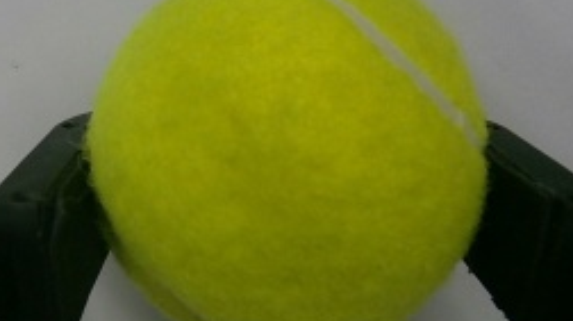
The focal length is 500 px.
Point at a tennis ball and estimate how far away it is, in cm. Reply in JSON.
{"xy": [285, 130], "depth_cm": 6.1}
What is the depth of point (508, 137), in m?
0.087
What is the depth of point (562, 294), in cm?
7.0
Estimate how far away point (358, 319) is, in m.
0.064
